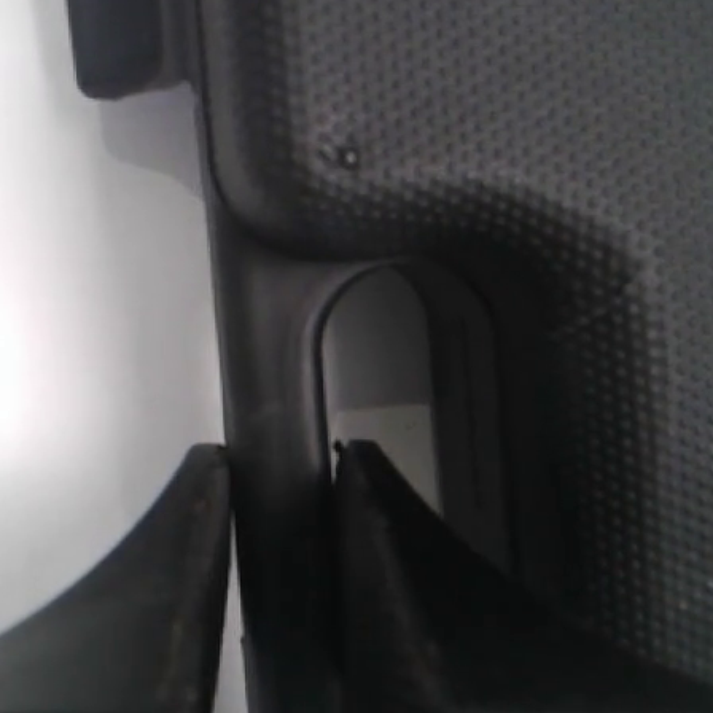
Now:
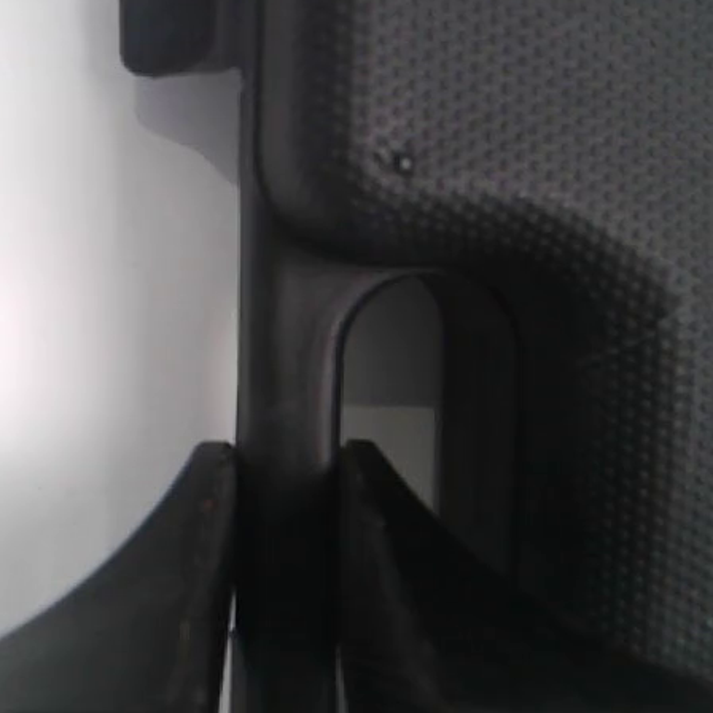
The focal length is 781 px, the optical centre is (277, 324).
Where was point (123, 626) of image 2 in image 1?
on the gripper
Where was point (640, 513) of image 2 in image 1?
moved
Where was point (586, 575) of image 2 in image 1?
moved
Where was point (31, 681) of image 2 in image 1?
on the gripper
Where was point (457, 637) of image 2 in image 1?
on the gripper
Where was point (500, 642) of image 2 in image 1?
on the gripper
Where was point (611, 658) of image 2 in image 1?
on the gripper
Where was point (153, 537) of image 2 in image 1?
on the gripper
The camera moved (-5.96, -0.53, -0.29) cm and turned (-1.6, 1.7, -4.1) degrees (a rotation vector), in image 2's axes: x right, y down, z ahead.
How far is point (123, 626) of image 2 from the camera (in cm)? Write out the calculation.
In image 1: it moves with the camera, so can't triangulate
Depth by eye ≈ 6.8 cm
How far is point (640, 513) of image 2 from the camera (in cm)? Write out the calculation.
In image 1: it moved, so can't triangulate
Depth by eye ≈ 10.0 cm
